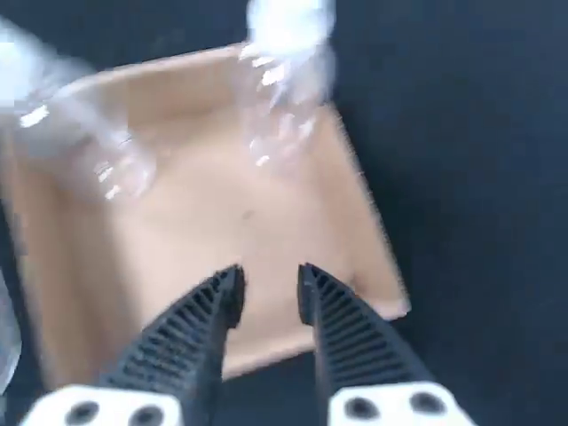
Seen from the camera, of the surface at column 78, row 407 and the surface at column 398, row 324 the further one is the surface at column 398, row 324.
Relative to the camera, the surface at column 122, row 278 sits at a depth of 8.6 in.
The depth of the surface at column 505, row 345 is 9.3 in.
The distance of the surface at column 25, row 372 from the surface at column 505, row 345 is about 10.4 in.
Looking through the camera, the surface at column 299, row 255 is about 9.1 in away.
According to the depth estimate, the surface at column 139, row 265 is 8.7 in from the camera.
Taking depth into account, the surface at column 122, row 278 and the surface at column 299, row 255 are 3.9 in apart.
